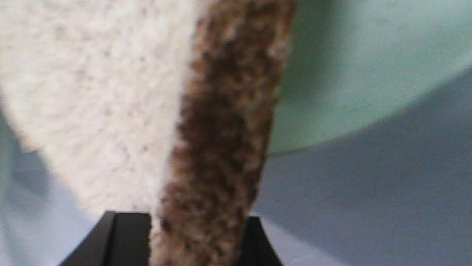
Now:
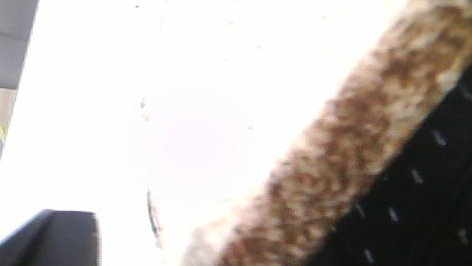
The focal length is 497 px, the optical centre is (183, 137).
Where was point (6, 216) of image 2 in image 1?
out of view
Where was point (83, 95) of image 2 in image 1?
out of view
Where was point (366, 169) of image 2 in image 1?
moved
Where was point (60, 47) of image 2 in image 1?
out of view
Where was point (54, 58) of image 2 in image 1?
out of view
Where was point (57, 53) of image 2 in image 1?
out of view
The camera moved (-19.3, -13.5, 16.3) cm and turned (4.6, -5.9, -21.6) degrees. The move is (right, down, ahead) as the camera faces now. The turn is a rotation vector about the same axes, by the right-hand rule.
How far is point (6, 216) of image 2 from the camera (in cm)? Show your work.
Same point in image 1: out of view, so can't triangulate
Estimated depth ≈ 53.6 cm
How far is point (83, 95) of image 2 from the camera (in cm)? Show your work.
Same point in image 1: out of view, so can't triangulate
Estimated depth ≈ 41.0 cm
